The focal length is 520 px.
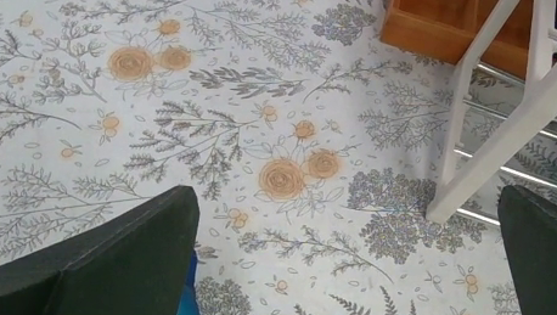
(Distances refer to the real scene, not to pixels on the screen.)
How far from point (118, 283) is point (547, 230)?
8.8 cm

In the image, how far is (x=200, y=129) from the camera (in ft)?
1.593

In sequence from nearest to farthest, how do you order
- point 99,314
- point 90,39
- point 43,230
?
point 99,314
point 43,230
point 90,39

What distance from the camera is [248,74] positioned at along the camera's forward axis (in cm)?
51.8

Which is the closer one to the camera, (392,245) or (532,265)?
(532,265)

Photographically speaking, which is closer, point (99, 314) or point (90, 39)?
point (99, 314)

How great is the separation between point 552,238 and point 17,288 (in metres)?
0.096

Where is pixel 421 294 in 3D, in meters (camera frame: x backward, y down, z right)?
(-0.432, 0.115, 0.120)

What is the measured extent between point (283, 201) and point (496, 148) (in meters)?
0.192

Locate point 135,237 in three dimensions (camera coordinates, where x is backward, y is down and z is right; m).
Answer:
(-0.112, 0.016, -0.028)

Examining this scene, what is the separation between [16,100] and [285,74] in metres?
0.235

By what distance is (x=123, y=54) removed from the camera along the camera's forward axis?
0.516 m

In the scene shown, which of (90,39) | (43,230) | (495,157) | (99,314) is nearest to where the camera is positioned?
(99,314)

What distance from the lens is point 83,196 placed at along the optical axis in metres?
0.449

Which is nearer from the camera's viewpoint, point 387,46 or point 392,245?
point 392,245

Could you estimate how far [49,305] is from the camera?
0.275 ft

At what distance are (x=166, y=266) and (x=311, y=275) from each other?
1.036ft

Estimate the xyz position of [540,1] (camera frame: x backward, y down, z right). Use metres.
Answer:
(-0.334, -0.108, 0.182)

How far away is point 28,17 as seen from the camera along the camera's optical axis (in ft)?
1.725

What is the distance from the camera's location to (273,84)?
1.690 ft

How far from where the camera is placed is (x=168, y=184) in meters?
0.460

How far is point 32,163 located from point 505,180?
42.1cm

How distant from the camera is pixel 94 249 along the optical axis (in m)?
0.101
